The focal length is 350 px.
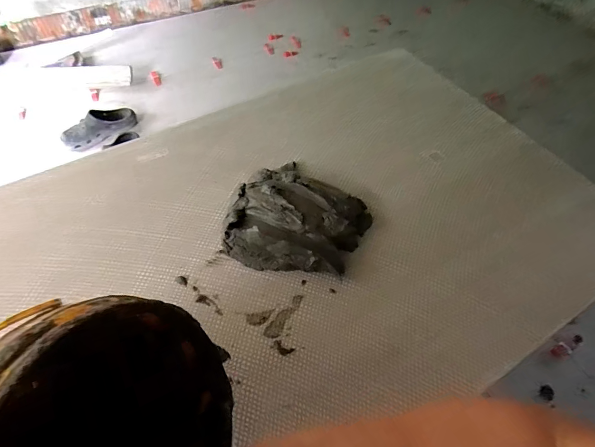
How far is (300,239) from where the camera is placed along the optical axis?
57.9cm

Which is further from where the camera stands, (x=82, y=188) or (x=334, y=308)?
(x=82, y=188)

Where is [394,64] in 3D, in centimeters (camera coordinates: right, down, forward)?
(25.2, -41.2, 91.6)

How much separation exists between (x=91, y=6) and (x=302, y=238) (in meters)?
1.663

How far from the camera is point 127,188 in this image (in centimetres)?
67.6

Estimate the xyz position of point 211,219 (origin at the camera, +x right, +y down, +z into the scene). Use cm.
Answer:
(-15.7, -0.7, 64.6)

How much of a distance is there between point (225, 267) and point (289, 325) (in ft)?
0.480

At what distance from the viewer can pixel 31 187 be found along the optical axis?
2.191 ft

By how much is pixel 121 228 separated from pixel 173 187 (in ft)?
0.399

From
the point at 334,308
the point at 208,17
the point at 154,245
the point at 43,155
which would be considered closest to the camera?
the point at 334,308

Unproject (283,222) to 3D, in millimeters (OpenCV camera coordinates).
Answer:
(-22, -1, 584)

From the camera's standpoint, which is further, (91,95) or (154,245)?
(91,95)

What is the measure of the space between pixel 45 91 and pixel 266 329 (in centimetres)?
142.2

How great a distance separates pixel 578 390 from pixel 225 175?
96.4cm

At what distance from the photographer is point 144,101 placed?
137.4 centimetres

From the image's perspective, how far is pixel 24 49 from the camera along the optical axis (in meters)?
1.510

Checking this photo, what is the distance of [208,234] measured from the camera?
24.79 inches

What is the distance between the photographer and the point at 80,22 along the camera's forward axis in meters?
1.574

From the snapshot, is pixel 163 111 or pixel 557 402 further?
pixel 163 111

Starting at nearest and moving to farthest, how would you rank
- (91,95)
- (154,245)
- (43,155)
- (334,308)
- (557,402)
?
(334,308) < (154,245) < (557,402) < (43,155) < (91,95)

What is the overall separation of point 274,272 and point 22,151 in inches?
46.26

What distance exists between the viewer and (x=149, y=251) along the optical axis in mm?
599

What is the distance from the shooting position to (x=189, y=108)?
4.335 feet
